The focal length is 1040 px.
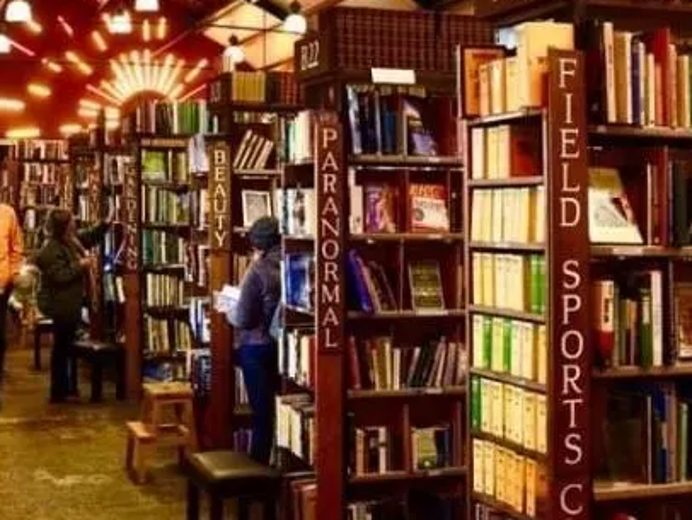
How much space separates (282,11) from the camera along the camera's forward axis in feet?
61.2

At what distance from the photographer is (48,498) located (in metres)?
6.16

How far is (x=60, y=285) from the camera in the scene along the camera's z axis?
8.83 meters

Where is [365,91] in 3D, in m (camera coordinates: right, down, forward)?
(0.10, -0.85, 5.25)

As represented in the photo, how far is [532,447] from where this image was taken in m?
3.81

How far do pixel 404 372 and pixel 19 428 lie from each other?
372 cm

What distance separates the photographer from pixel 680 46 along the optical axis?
13.2ft

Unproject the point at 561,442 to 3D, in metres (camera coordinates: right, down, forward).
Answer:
(0.70, 0.59, 3.62)

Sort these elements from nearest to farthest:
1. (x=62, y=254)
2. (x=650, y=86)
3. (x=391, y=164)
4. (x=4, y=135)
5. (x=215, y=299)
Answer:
(x=650, y=86) → (x=391, y=164) → (x=215, y=299) → (x=62, y=254) → (x=4, y=135)

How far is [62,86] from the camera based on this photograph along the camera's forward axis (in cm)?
2077

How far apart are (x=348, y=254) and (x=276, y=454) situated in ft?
5.04

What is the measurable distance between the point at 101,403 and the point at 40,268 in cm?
128

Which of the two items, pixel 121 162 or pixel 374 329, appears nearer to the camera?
pixel 374 329

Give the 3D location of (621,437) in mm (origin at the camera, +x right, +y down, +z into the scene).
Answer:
(947, 610, 3850)

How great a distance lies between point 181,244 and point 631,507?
5872mm

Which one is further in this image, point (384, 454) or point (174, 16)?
point (174, 16)

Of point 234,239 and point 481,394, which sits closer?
point 481,394

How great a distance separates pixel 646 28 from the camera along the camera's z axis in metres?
4.01

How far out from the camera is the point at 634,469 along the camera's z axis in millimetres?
3840

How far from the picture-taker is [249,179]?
7.13m

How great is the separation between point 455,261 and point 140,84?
16845 mm

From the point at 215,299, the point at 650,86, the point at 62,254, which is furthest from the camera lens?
the point at 62,254

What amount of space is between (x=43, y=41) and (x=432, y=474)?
1703 centimetres
